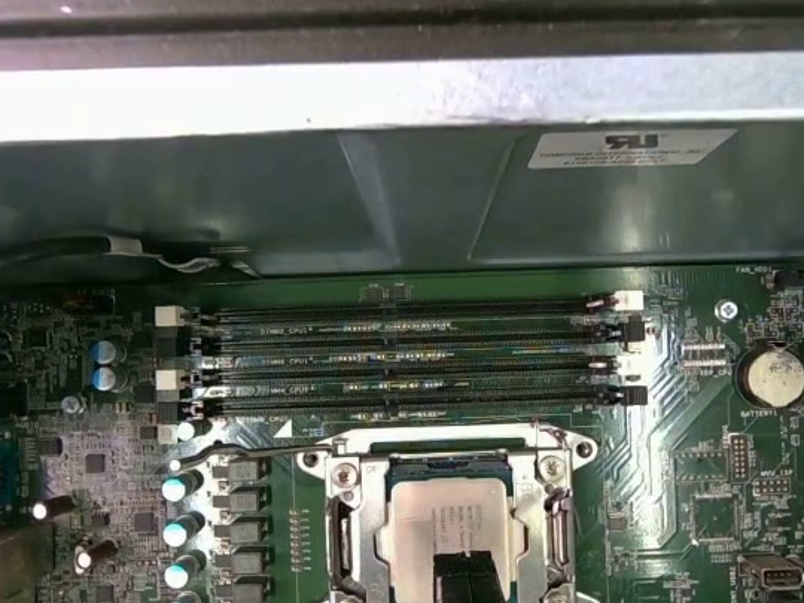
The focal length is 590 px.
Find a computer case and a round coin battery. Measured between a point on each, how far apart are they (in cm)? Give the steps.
Computer case: pixel (331, 194), depth ≈ 12.1 cm
Round coin battery: pixel (770, 374), depth ≈ 20.0 cm
Offset in the image plane ≈ 14.2 cm
Depth offset = 20.0 - 12.1 = 7.9 cm
Distance = sqrt(offset in the image plane^2 + depth offset^2) = sqrt(14.2^2 + 7.9^2) = 16.2 cm
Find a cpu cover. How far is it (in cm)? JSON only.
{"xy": [343, 530], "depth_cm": 19.9}
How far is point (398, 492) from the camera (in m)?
0.195
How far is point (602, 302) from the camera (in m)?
0.196
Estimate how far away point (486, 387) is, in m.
0.203
